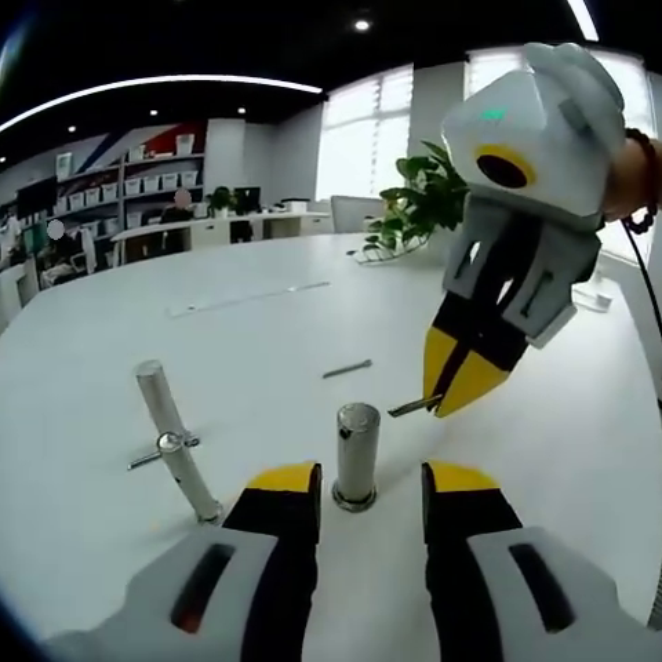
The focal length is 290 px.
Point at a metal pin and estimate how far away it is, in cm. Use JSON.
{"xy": [357, 444], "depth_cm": 12.4}
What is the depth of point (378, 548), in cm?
12.3
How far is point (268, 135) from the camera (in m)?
4.571
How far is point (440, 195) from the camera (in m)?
0.680
